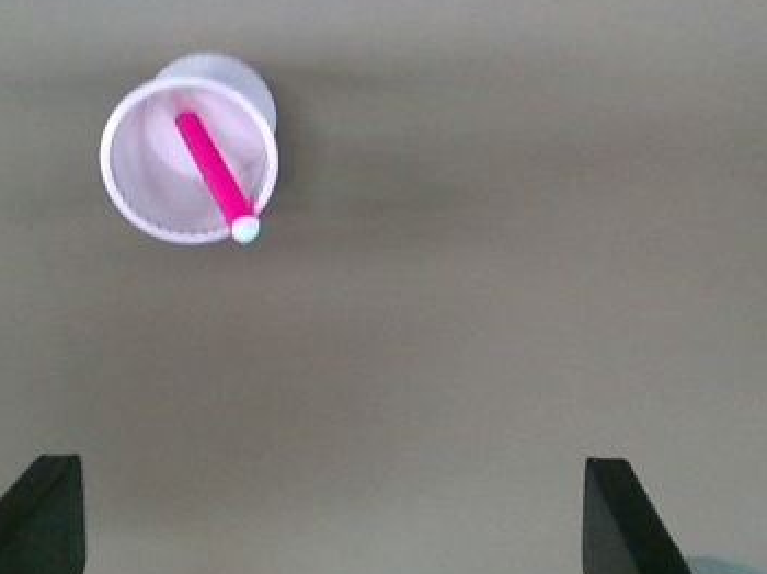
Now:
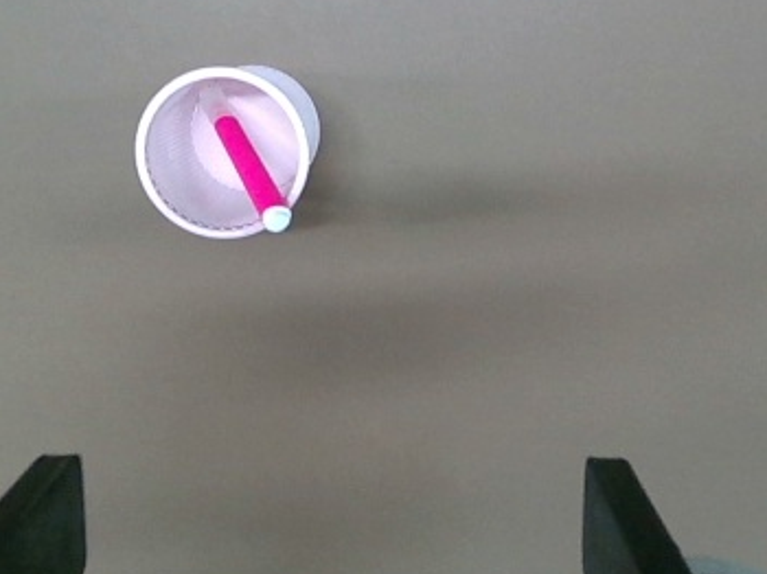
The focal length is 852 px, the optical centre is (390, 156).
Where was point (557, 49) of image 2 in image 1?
[513, 52]
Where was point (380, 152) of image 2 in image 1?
[335, 143]
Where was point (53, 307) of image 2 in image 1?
out of view
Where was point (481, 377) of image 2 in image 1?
[419, 355]
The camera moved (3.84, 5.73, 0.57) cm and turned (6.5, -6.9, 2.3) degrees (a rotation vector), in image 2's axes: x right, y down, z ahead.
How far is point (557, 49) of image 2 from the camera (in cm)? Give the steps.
Match in image 1: (513, 52)
Lens distortion: small
With the camera's turn undone = (513, 52) rotated by (-6.5, 6.9, -2.3) degrees = (616, 141)
Disparity in y = 141 − 49 = 92 px
Pixels from centre = 141 − 156 = -15 px
Depth = (focal length × move down − pixels from centre × move ahead) / disparity = (852 × 5.73 − (-15) × 0.57) / 92 = (4881.96 − (-8.55)) / 92 = 4890.51 / 92 = 53.2 cm
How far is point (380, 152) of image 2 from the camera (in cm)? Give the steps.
Match in image 1: (335, 143)
Lens distortion: small
With the camera's turn undone = (335, 143) rotated by (-6.5, 6.9, -2.3) degrees = (439, 240)
Disparity in y = 240 − 152 = 88 px
Pixels from centre = 240 − 156 = 84 px
Depth = (focal length × move down − pixels from centre × move ahead) / disparity = (852 × 5.73 − 84 × 0.57) / 88 = (4881.96 − 47.88) / 88 = 4834.08 / 88 = 54.9 cm
